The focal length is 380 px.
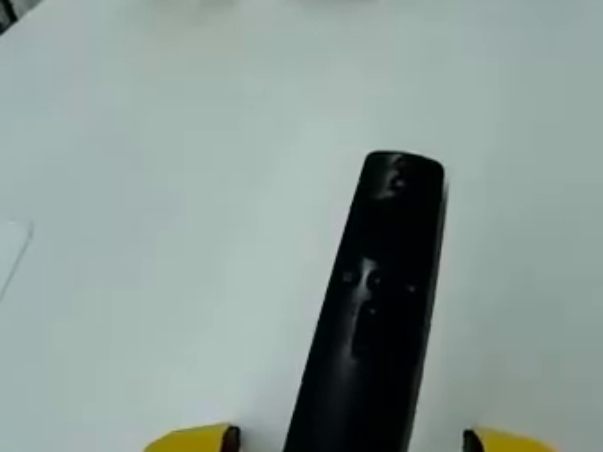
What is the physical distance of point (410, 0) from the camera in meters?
0.289

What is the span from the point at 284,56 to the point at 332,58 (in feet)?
0.113

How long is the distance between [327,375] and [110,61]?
0.322 m

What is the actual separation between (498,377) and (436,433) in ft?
0.106

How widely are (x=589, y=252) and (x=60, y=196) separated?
30.0 centimetres

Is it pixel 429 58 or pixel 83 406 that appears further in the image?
pixel 429 58

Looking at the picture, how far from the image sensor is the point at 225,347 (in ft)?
0.474

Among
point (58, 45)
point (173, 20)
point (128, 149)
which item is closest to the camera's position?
point (128, 149)

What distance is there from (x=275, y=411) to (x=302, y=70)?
20.2cm

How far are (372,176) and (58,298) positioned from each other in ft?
0.559

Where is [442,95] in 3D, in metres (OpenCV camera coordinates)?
(0.083, -0.080, 0.210)

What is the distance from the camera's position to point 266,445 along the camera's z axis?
0.122 m

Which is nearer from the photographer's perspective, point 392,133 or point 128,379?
point 128,379

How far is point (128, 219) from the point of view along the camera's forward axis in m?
0.187

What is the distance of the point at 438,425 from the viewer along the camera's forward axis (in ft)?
0.383

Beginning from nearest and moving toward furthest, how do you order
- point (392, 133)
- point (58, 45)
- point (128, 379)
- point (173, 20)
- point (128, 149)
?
1. point (128, 379)
2. point (392, 133)
3. point (128, 149)
4. point (173, 20)
5. point (58, 45)

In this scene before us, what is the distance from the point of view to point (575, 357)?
0.391ft

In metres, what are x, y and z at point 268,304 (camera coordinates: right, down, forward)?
(-0.014, 0.032, 0.152)

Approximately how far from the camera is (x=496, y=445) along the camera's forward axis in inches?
3.12

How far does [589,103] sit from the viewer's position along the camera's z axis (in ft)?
0.653

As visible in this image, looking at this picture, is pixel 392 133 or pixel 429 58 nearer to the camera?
pixel 392 133

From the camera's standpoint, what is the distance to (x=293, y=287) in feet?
0.507

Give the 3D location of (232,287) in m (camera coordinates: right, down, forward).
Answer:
(-0.030, 0.026, 0.158)
